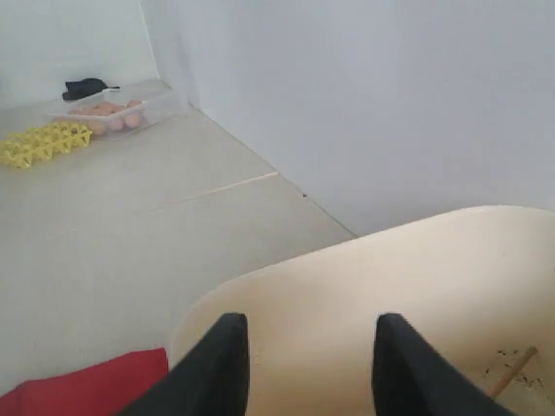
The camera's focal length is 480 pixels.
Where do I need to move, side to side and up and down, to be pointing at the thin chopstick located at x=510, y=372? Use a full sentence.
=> Depth aside, aligning with the thin chopstick located at x=510, y=372 needs a move of 5.8 inches right and 6.2 inches down.
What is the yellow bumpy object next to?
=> The clear container
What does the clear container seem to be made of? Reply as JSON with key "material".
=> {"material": "plastic"}
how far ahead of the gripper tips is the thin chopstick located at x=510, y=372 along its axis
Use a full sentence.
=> Measured along the approach axis, the fingertips are short of the thin chopstick located at x=510, y=372 by 7.4 inches.
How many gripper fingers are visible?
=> Two
